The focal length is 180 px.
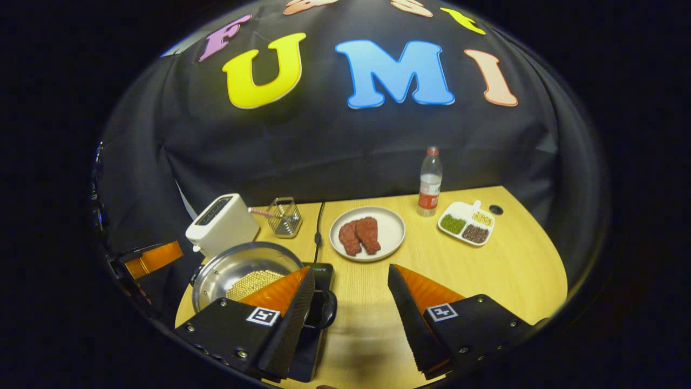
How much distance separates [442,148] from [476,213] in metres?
0.260

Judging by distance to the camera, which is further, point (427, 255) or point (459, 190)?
point (459, 190)

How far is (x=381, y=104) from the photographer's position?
0.423 metres

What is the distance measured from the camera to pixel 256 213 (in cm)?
42.6

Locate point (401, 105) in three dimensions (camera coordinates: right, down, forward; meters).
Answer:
(0.162, -0.309, 0.418)

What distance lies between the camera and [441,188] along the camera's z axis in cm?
57.5

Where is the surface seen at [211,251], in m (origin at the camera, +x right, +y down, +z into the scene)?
(-0.338, 0.151, 0.319)

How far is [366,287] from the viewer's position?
0.335 m

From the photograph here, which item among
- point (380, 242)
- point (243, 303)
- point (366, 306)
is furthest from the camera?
point (380, 242)

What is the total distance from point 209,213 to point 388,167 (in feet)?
1.939

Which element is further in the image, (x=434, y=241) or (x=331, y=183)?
(x=331, y=183)

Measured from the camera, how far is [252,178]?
0.588m

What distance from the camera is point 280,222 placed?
0.517 meters

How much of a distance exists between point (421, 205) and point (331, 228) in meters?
0.277

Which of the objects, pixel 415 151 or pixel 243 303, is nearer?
pixel 243 303

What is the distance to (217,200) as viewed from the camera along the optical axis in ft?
1.483

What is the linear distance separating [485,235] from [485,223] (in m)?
0.060

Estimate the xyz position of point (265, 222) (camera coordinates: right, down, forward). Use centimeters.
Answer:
(-31.2, 10.4, 61.5)

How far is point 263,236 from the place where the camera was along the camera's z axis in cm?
53.7

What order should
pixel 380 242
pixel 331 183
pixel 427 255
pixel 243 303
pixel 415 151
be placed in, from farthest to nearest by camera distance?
pixel 331 183, pixel 415 151, pixel 380 242, pixel 427 255, pixel 243 303

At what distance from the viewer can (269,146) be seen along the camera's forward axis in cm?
51.2

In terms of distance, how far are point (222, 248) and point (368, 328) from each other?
1.343 ft

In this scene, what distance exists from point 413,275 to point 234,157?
655mm
